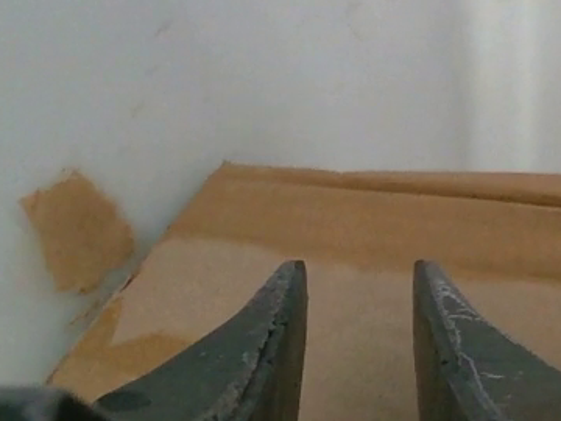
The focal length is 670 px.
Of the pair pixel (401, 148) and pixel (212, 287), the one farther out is pixel (401, 148).
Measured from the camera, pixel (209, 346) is 98 millimetres away.
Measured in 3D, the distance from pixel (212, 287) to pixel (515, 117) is 256 millimetres.
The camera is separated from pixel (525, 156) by 401 millimetres.
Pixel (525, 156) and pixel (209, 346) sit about 348 millimetres from each other.
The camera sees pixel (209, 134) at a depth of 260 millimetres.
